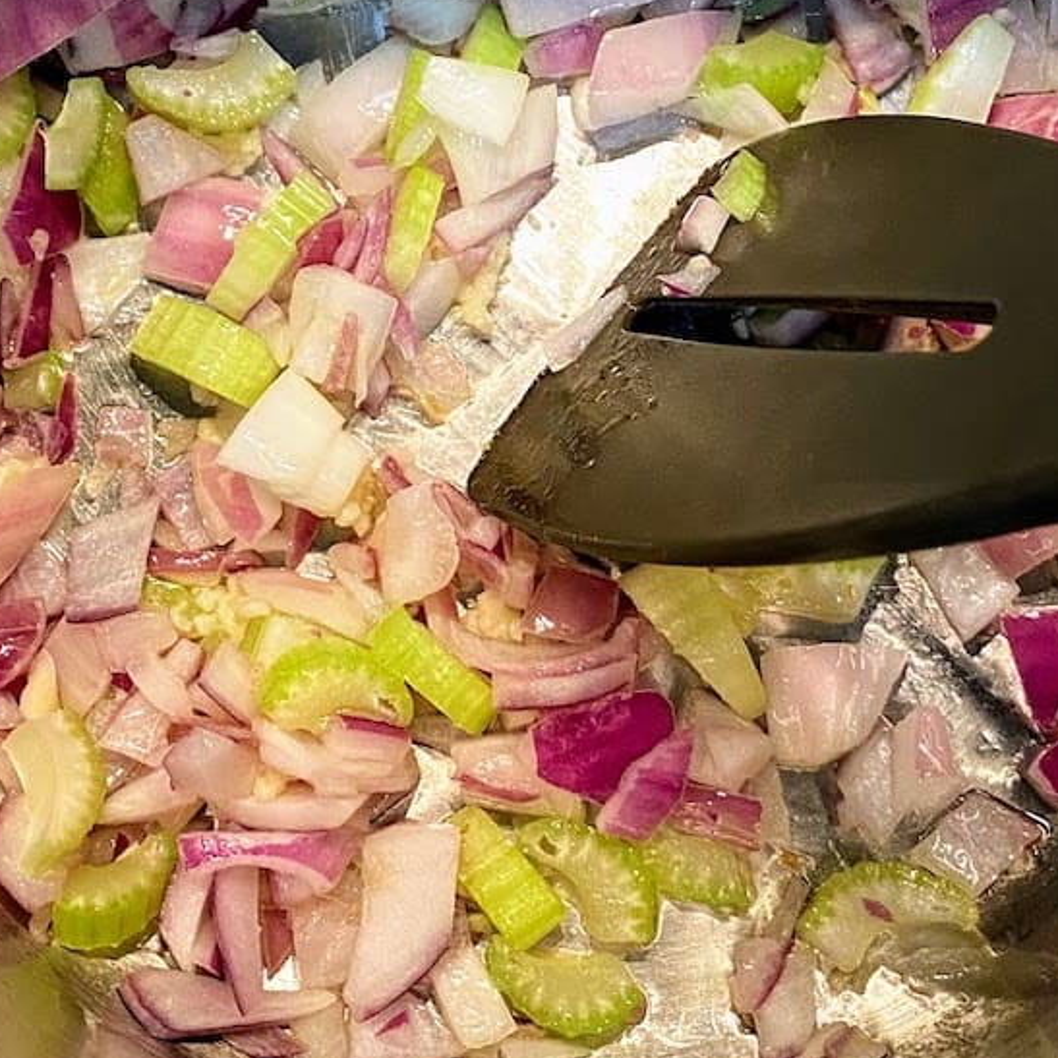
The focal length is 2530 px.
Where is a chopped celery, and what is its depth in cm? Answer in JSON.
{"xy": [882, 911], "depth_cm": 35.1}
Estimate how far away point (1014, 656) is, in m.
0.371
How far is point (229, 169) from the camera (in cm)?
39.1
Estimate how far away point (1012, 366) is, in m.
0.300
